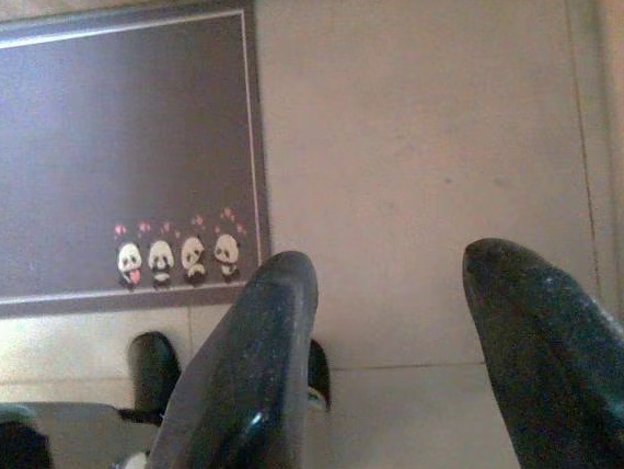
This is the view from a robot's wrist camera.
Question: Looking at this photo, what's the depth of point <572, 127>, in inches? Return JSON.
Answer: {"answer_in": 25.4}

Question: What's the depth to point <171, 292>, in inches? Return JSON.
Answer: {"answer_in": 26.6}

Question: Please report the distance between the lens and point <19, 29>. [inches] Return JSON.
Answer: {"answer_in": 28.2}

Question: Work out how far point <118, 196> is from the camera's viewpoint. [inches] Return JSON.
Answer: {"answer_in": 27.2}

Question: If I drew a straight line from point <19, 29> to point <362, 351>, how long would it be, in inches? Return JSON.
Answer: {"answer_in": 29.2}

